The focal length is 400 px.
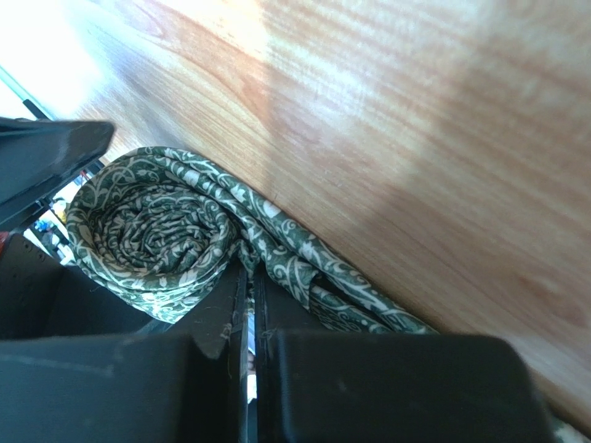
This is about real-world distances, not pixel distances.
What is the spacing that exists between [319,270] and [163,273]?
0.051 m

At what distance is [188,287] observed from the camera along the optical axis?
0.114 m

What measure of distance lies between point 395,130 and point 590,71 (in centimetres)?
2.3

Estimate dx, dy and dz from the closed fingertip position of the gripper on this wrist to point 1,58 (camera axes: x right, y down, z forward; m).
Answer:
(-0.319, -0.203, 0.268)

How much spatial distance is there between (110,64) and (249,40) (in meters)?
0.086

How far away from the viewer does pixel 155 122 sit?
0.135 meters

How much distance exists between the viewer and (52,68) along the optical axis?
0.214 m

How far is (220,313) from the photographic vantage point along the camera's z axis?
90 millimetres

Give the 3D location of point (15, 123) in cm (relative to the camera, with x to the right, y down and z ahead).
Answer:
(-8.5, -3.0, 11.2)

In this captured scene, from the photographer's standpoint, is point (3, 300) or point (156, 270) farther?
point (3, 300)

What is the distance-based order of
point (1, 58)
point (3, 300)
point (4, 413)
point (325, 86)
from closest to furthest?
point (4, 413) < point (325, 86) < point (3, 300) < point (1, 58)

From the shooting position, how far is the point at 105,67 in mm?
132

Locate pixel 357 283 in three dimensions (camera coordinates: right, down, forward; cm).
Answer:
(1.4, 1.4, 9.4)

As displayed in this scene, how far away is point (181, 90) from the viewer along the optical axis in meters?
0.097

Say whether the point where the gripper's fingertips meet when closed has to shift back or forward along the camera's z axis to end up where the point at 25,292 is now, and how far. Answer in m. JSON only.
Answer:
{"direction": "forward", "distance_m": 0.026}

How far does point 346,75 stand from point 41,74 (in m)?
0.293

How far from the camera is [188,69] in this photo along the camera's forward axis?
3.34 inches

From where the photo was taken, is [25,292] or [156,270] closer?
[156,270]

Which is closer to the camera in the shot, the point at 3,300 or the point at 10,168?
the point at 10,168

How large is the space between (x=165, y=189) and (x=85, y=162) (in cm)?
2.7

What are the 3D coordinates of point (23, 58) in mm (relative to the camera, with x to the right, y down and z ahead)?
(-199, -120, 270)

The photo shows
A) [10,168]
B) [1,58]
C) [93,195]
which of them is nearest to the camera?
[10,168]

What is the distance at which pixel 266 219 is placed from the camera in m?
0.110

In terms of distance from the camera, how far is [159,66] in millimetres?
96

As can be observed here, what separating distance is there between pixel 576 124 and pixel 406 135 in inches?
0.75

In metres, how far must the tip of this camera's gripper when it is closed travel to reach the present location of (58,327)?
0.112

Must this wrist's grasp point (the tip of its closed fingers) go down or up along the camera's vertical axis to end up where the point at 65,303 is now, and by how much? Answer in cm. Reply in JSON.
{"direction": "down", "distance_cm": 2.5}
